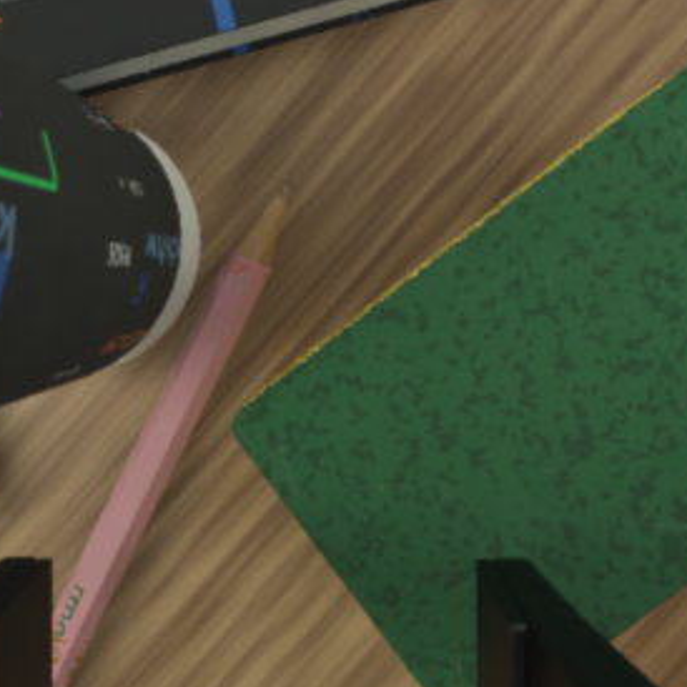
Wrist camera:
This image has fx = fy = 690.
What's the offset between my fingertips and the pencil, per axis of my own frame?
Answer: Left by 2.6 cm, then up by 1.7 cm, then forward by 4.1 cm.
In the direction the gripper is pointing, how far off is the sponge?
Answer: 1.2 cm.
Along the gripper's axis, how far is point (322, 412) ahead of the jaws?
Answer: 1.5 cm.
